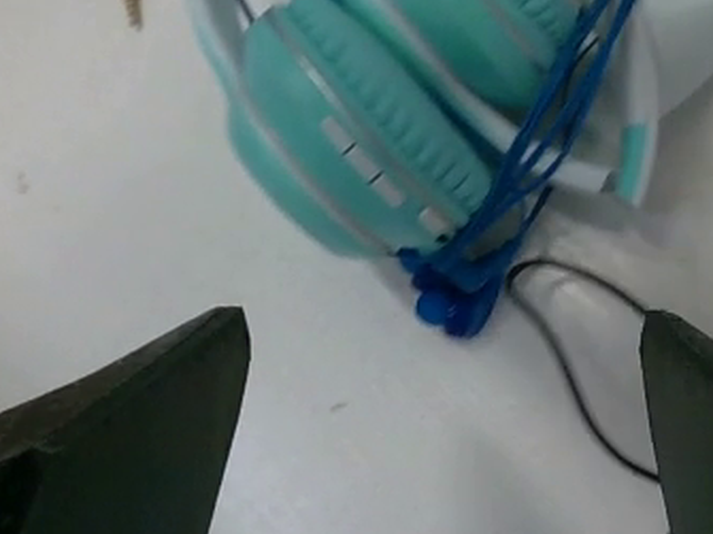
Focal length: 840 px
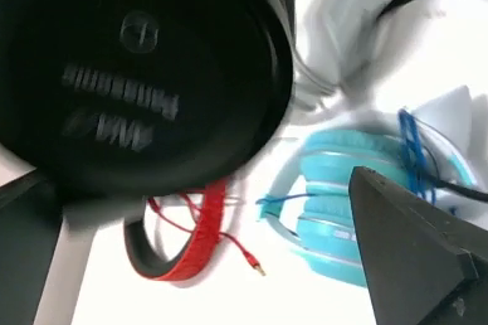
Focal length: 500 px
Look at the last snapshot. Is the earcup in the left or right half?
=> Left.
